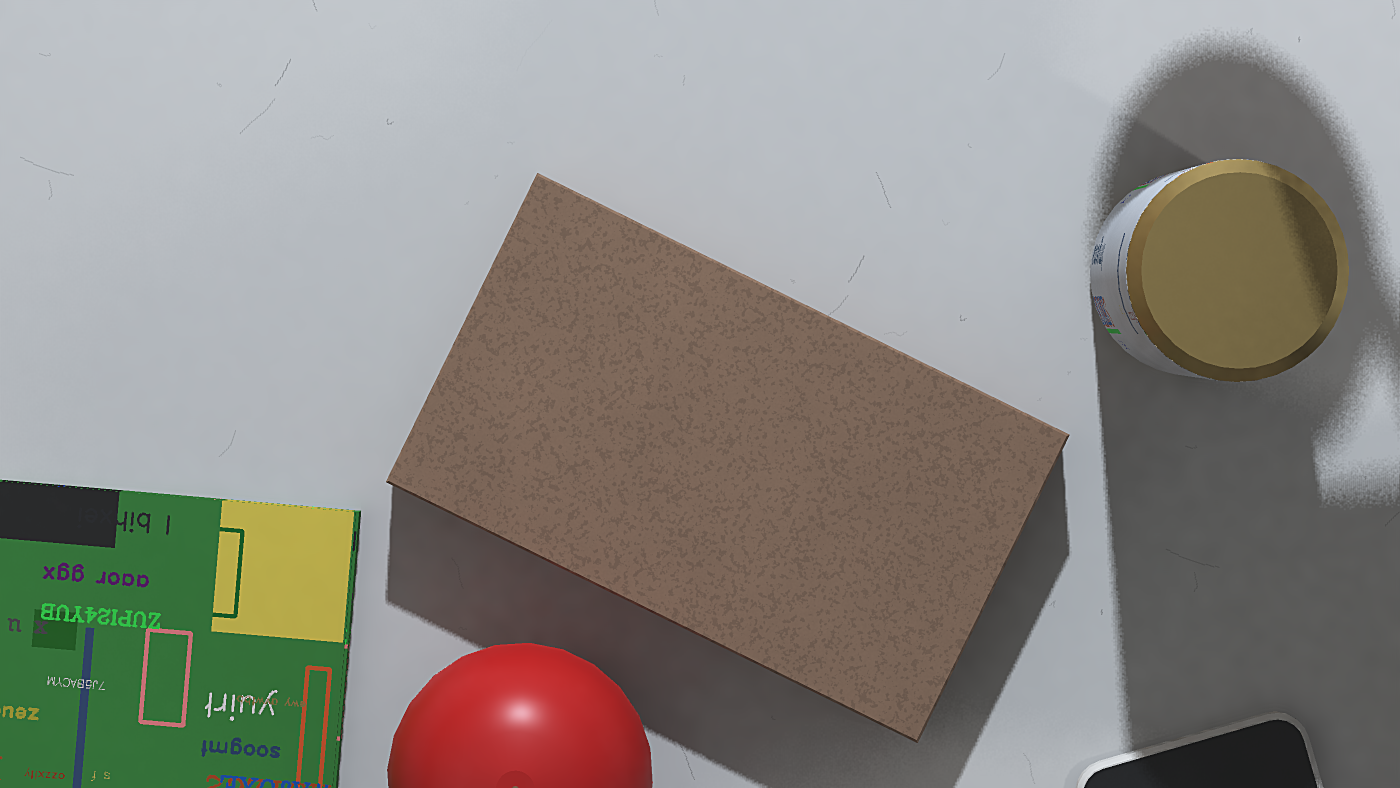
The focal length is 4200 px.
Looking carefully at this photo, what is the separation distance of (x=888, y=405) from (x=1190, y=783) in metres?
0.16

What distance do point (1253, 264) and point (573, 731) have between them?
25.3 cm

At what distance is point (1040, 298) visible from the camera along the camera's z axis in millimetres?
1361

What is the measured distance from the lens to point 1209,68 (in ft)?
4.46

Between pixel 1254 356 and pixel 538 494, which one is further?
pixel 538 494

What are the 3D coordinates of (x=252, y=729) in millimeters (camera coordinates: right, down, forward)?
(-144, 108, 1354)

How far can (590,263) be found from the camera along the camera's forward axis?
1.33 metres

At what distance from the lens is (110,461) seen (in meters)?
1.36

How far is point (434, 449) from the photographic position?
132.9 cm

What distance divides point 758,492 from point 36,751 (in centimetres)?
24.9

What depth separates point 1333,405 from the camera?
1.36m

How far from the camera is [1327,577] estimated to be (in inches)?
53.67

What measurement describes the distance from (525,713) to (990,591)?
0.15 metres

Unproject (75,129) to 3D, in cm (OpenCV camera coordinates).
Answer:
(-20.2, -8.6, 135.9)

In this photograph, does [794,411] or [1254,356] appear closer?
[1254,356]

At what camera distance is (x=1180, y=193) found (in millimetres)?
1238

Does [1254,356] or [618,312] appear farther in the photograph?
[618,312]
